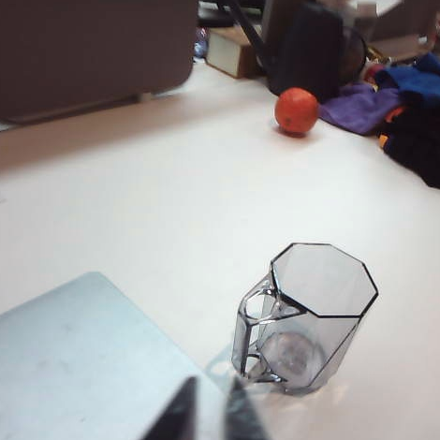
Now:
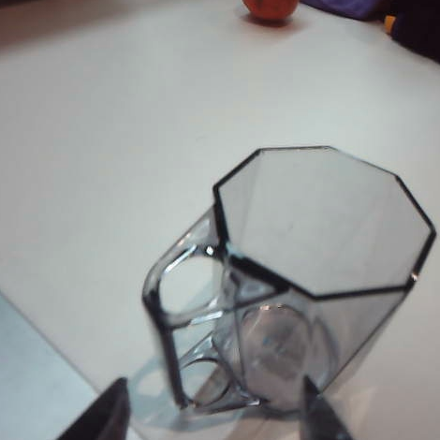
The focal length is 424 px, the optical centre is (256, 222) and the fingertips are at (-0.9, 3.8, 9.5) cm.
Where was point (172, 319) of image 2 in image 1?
[252, 320]
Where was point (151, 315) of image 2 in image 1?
[242, 318]
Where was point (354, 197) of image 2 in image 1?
[341, 272]
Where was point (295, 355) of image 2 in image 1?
[301, 361]
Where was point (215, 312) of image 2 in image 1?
[270, 320]
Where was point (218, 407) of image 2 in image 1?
[260, 380]
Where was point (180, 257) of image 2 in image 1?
[255, 294]
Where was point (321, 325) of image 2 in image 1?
[318, 344]
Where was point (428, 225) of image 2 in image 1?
[375, 289]
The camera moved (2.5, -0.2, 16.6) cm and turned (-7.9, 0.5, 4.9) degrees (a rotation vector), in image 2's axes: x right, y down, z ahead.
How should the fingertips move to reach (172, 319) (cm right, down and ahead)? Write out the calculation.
Same point in image 1: (252, 320)
Lens distortion: small
Without the rotation = (252, 320) rotated by (7.9, -0.5, -4.9) degrees = (254, 260)
Parallax in x = 254 - 172 = 82 px
Pixels from centre = 254 - 256 = -2 px
Depth = (focal length × move right - pixels from centre × move ahead) / parallax = (424 × 2.5 - (-2) × 16.6) / 82 = (1060 - (-33.2)) / 82 = 1093.2 / 82 = 13.3 cm
Right of the camera = (x - centre x) × depth / focal length = (172 - 256) × 13.3 / 424 = -2.6 cm
Down from the camera = (y - centre y) × depth / focal length = (319 - 222) × 13.3 / 424 = 3.0 cm
From the fingertips = (right, down, depth) - fingertips = (-2.6, 3.0, 13.3) - (-0.9, 3.8, 9.5) = (-1.7, -0.8, 3.8) cm
Between the fingers? no
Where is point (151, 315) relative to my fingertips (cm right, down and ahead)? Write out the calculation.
Same point in image 1: (242, 318)
Lens distortion: small
Without the rotation = (242, 318) rotated by (7.9, -0.5, -4.9) degrees = (244, 259)
Parallax in x = 244 - 151 = 93 px
Pixels from centre = 244 - 256 = -12 px
Depth = (focal length × move right - pixels from centre × move ahead) / parallax = (424 × 2.5 - (-12) × 16.6) / 93 = (1060 - (-199.2)) / 93 = 1259.2 / 93 = 13.5 cm
Right of the camera = (x - centre x) × depth / focal length = (151 - 256) × 13.5 / 424 = -3.3 cm
Down from the camera = (y - centre y) × depth / focal length = (315 - 222) × 13.5 / 424 = 3.0 cm
From the fingertips = (right, down, depth) - fingertips = (-3.3, 3.0, 13.5) - (-0.9, 3.8, 9.5) = (-2.4, -0.8, 4.0) cm
Between the fingers? no
